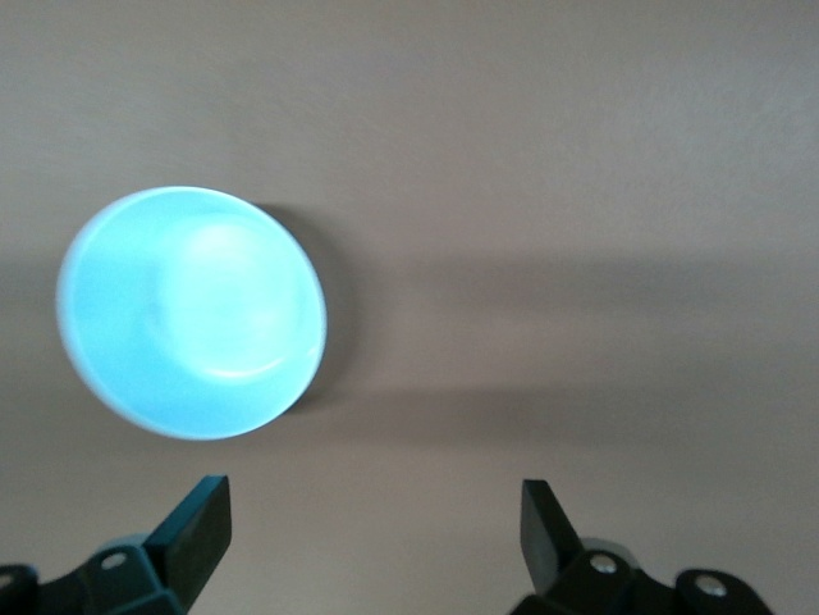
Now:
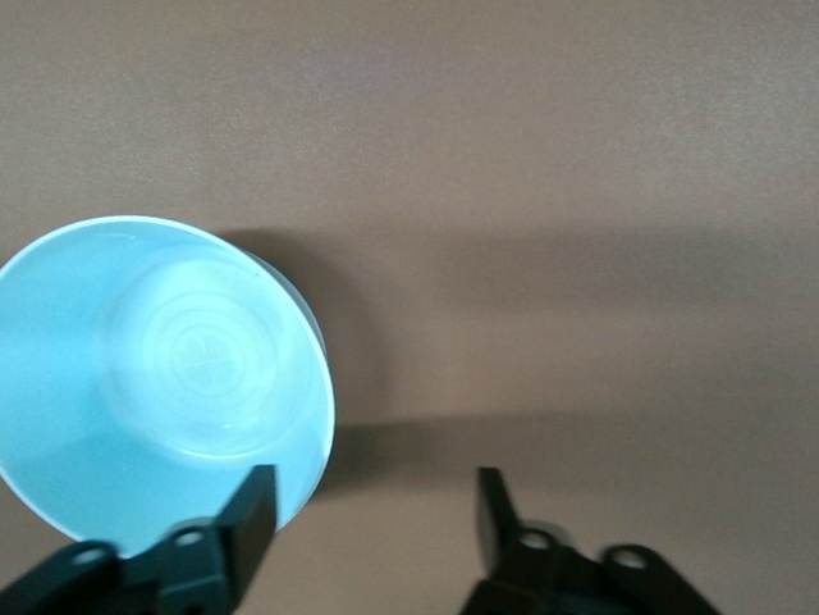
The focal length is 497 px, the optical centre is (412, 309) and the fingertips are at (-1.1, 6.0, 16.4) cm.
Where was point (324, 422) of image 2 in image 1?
[310, 358]
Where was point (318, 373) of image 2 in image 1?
[308, 314]
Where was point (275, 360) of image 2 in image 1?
[278, 305]
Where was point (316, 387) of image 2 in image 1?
[305, 324]
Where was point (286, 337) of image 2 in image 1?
[288, 287]
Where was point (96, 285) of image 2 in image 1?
[154, 237]
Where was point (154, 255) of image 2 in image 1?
[198, 218]
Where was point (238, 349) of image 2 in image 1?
[252, 293]
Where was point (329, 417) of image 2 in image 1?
[315, 355]
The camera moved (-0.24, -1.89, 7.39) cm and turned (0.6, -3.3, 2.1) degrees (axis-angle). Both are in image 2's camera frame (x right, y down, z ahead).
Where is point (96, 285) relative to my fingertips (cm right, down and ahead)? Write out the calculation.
Same point in image 1: (154, 237)
Lens distortion: small
Without the rotation = (154, 237) rotated by (-0.6, 3.3, -2.1) degrees = (187, 253)
Shift in x = 187 - 96 = 91 px
Pixels from centre = 187 - 412 = -225 px
Depth = (focal length × move right - pixels from centre × move ahead) / shift = (497 × (-0.24) - (-225) × 7.39) / 91 = (-119.28 - (-1662.75)) / 91 = 1543.47 / 91 = 17.0 cm
Right of the camera ≈ -11.0 cm
Down from the camera ≈ -0.8 cm
From the fingertips = (right, down, depth) - fingertips = (-11.0, -0.8, 17.0) - (-1.1, 6.0, 16.4) = (-9.9, -6.8, 0.6) cm
Between the fingers? no
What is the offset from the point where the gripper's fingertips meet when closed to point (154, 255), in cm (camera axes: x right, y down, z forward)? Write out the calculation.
Same point in image 1: (198, 218)
Lens distortion: small
Without the rotation = (198, 218) rotated by (-0.6, 3.3, -2.1) degrees = (228, 233)
Shift in x = 228 - 154 = 74 px
Pixels from centre = 228 - 412 = -184 px
Depth = (focal length × move right - pixels from centre × move ahead) / shift = (497 × (-0.24) - (-184) × 7.39) / 74 = (-119.28 - (-1359.76)) / 74 = 1240.48 / 74 = 16.8 cm
Right of the camera = (x - centre x) × depth / focal length = (154 - 412) × 16.8 / 497 = -8.7 cm
Down from the camera = (y - centre y) × depth / focal length = (255 - 309) × 16.8 / 497 = -1.8 cm
From the fingertips = (right, down, depth) - fingertips = (-8.7, -1.8, 16.8) - (-1.1, 6.0, 16.4) = (-7.6, -7.8, 0.4) cm
Between the fingers? no
